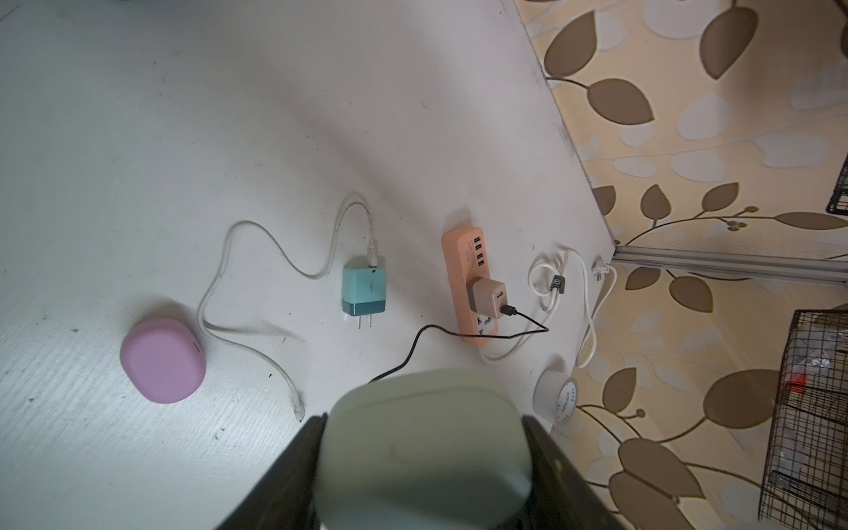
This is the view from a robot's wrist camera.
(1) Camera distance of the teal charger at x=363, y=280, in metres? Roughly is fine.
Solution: 0.30m
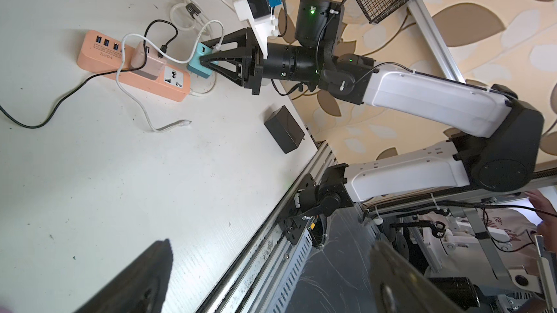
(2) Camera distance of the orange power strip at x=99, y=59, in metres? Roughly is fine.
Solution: 0.31m
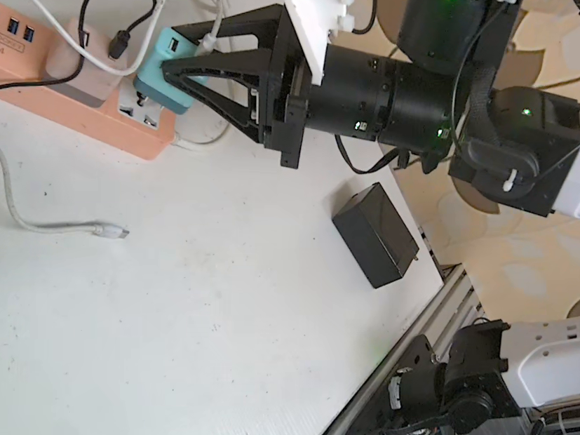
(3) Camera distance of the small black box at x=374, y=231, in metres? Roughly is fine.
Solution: 0.55m
